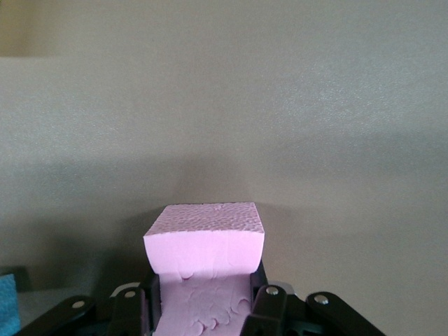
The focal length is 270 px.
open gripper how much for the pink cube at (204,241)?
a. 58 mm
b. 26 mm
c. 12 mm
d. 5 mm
a.
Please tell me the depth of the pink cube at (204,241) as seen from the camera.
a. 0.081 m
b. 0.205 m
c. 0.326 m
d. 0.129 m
d.
